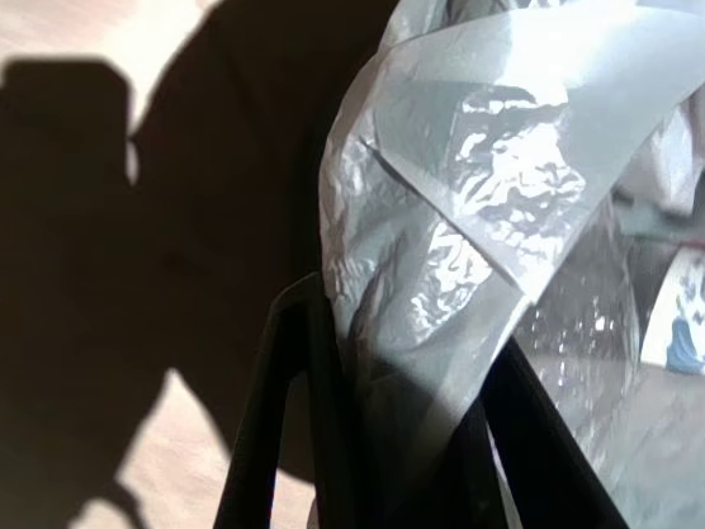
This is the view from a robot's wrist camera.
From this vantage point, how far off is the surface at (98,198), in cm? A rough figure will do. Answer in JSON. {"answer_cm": 36}
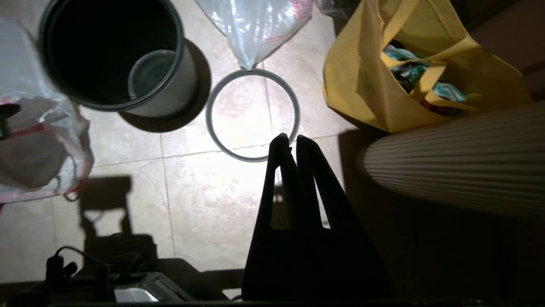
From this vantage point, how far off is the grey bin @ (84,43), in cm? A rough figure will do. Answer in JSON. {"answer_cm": 62}
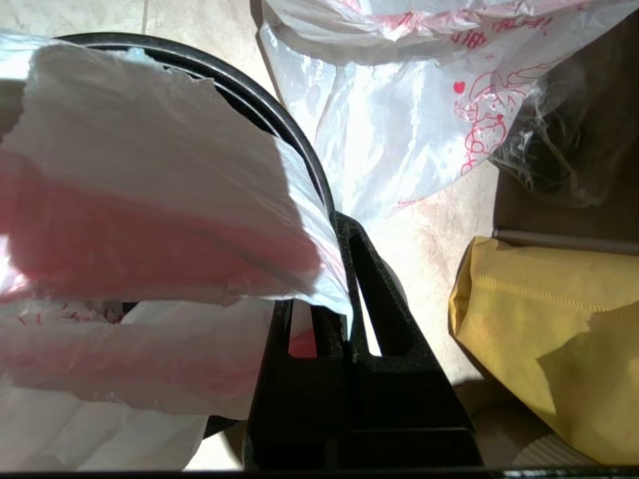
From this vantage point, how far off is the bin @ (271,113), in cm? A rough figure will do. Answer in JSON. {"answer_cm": 24}
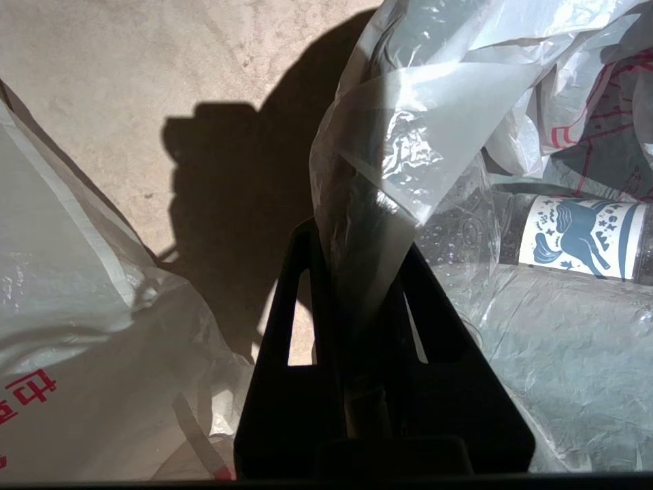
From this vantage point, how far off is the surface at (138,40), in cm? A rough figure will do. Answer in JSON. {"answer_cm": 32}
